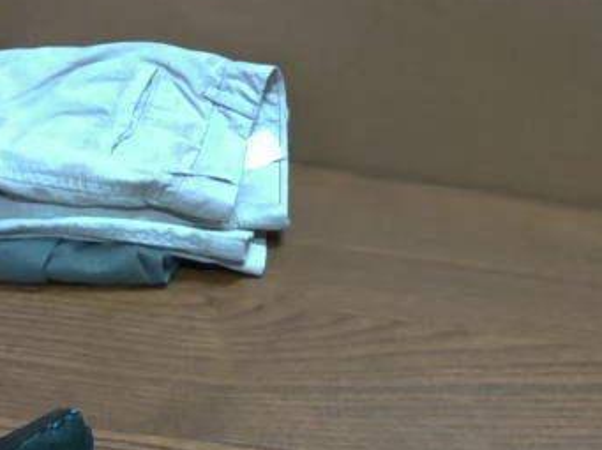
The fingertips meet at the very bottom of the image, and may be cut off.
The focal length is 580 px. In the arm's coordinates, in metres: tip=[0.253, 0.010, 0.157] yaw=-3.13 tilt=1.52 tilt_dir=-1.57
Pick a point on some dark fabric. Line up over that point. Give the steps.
Dark fabric: pixel (25, 258)
Going straight down, the gripper lands: below the image
Error right in the image ≈ -0.194 m
Error up in the image ≈ 0.242 m
Image right, in the arm's axes = (cos(yaw), sin(yaw)) = (cos(-3.13), sin(-3.13)) = (-1.000, -0.012)
Image up, in the arm's axes = (-sin(yaw), cos(yaw)) = (0.012, -1.000)
Move = error right × image right + error up × image up = -0.194 × (-1.000, -0.012) + 0.242 × (0.012, -1.000) = (0.197, -0.240) m
New position = tip + move = (0.253, 0.010) + (0.197, -0.240) = (0.450, -0.230) m
Distance to move = √(0.197² + (-0.240)²) = 0.310 m
Already lined up (within 0.02 m)? 0.310 ≥ 0.02, so no
